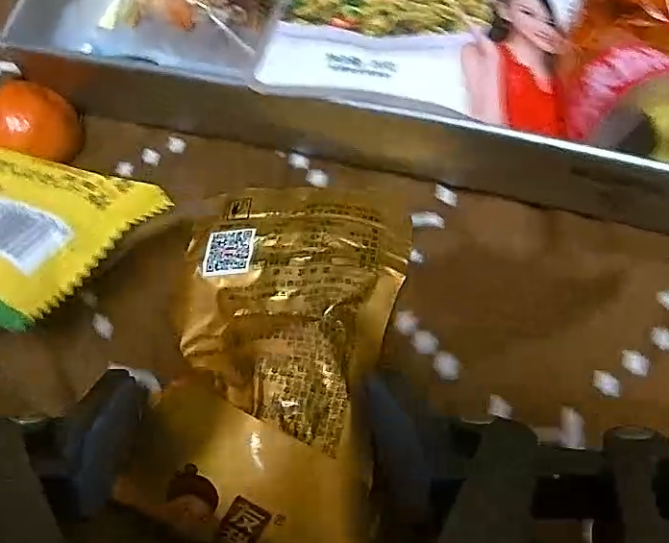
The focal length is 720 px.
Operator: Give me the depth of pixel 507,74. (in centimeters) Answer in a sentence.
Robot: Its depth is about 18.0 cm.
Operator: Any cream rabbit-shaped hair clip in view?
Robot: no
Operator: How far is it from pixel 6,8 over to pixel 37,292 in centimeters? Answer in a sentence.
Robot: It comes to 13.3 cm.
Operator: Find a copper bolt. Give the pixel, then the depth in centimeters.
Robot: No copper bolt in view, so I can't say.
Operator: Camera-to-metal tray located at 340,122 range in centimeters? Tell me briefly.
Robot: 17.8 cm from the camera.
